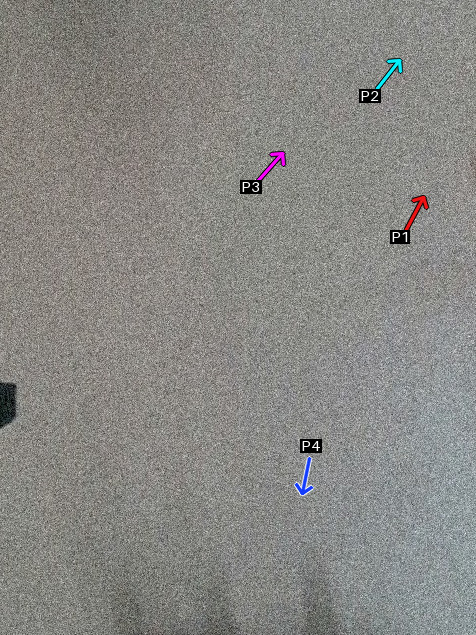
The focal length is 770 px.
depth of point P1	556 mm.
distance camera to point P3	569 mm.
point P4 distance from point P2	334 mm.
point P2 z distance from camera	543 mm.
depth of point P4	607 mm.
